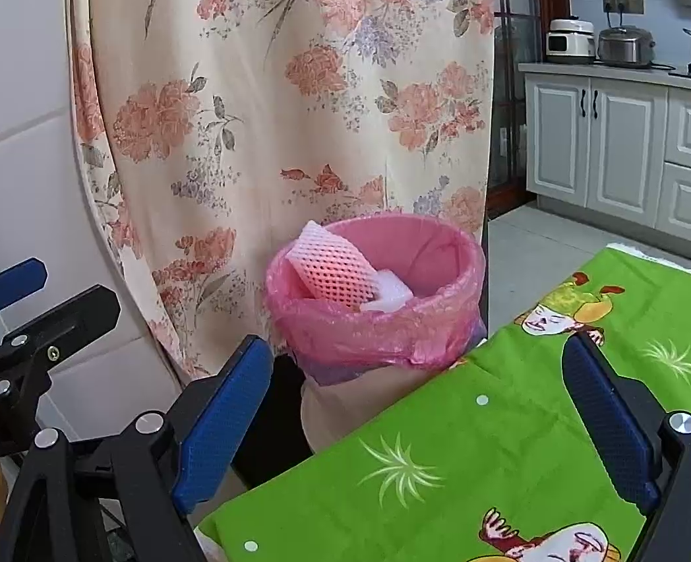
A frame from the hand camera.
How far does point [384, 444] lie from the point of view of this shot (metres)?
0.327 m.
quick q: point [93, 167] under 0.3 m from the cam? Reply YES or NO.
NO.
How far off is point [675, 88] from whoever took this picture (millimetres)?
1054 mm.
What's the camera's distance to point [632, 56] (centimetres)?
129.8 cm.
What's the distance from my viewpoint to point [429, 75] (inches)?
23.3 in.
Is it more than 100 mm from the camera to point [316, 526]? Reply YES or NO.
YES.
